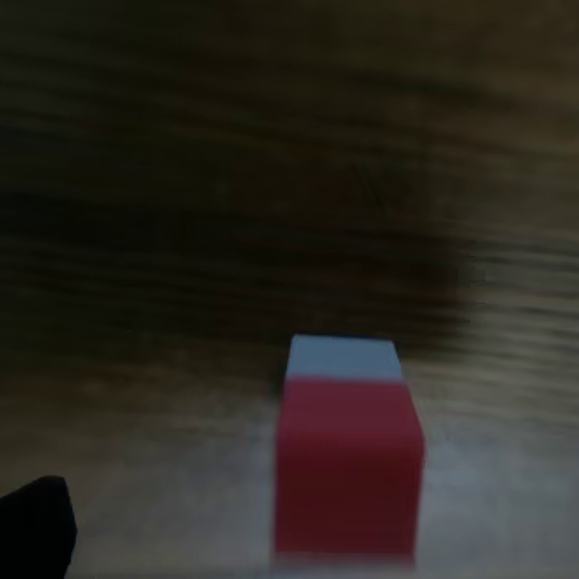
Along the viewing direction, how far away is the red block in millimeters? Just the number.
Answer:
92
In the gripper frame, how far must I translate up or down so I'm aligned with the red block in millimeters?
Answer:
up by 14
